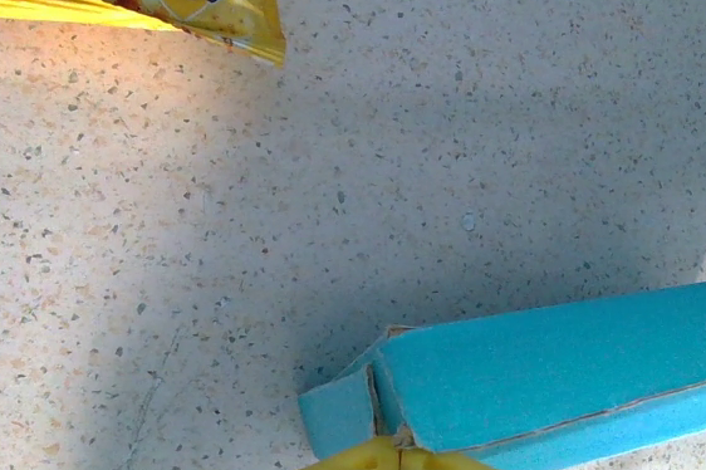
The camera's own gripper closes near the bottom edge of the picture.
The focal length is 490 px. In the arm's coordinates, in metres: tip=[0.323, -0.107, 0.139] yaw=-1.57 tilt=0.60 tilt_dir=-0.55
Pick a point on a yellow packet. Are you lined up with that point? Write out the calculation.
Yellow packet: pixel (238, 16)
Going straight down, the gripper lands at: (347, 415)
Gap right in the image ≈ -0.030 m
Gap up in the image ≈ 0.135 m
Image right, in the arm's axes = (cos(yaw), sin(yaw)) = (cos(-1.57), sin(-1.57)) = (0.001, -1.000)
Image up, in the arm's axes = (-sin(yaw), cos(yaw)) = (1.000, 0.001)
Move = gap right × image right + gap up × image up = -0.030 × (0.001, -1.000) + 0.135 × (1.000, 0.001) = (0.135, 0.030) m
New position = tip + move = (0.323, -0.107) + (0.135, 0.030) = (0.458, -0.077) m
Length of the move = √(0.135² + 0.030²) = 0.138 m
Lined up (within 0.02 m)? 0.138 ≥ 0.02, so no
